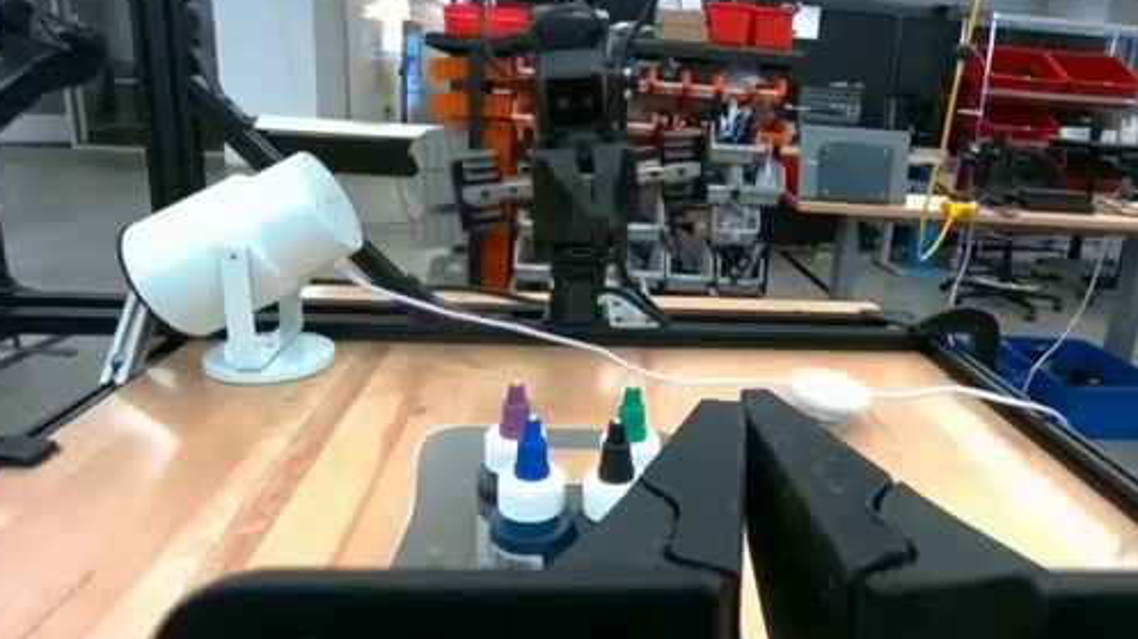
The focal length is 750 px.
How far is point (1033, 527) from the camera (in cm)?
46.8
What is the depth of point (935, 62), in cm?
379.2
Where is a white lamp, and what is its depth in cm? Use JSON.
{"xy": [241, 255], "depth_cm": 57.3}
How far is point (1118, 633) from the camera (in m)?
0.034
